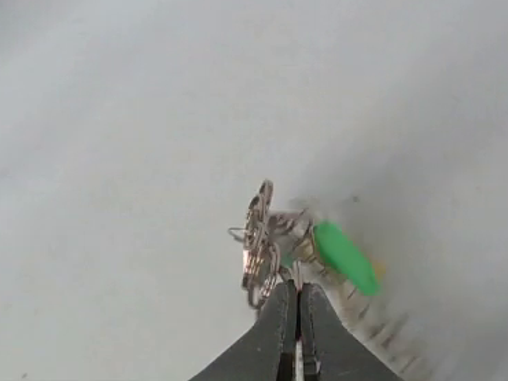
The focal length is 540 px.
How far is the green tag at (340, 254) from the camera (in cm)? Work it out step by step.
Actual size ≈ 5.4 cm
Opposite edges: (314, 226), (377, 294)
Size in the image = √((377 - 314)² + (294 - 226)²) = 93 px
Distance from the camera = focal length · actual size / size in the image = 540 · 5.4 / 93 = 31.4 cm
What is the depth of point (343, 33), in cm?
36.8
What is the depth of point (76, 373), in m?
0.334
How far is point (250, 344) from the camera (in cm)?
10.0
